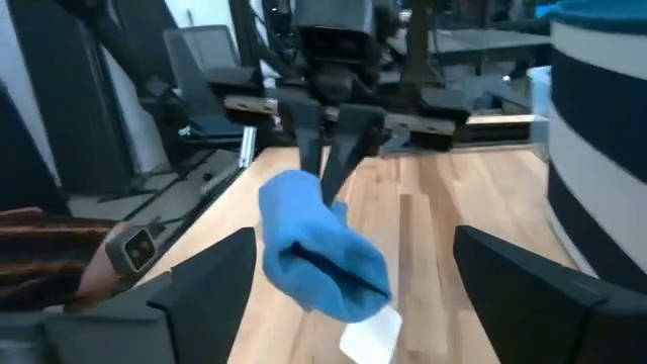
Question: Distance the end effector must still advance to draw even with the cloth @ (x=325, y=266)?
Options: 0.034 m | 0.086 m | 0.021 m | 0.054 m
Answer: 0.034 m

